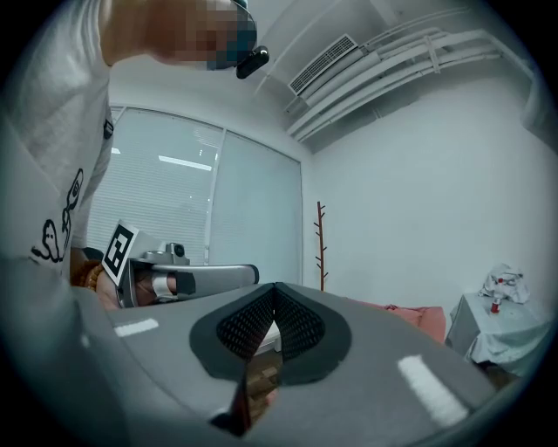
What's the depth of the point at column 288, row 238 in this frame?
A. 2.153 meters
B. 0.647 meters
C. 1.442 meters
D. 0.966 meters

C

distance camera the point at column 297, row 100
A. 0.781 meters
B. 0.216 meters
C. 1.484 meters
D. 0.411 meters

C

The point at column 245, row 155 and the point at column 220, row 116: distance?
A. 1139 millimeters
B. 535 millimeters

B

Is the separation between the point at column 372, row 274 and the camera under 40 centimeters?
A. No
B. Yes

A

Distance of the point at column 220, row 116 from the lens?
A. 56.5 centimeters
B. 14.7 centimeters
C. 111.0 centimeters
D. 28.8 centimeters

C

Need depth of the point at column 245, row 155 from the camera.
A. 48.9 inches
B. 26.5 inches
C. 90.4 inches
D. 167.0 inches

A

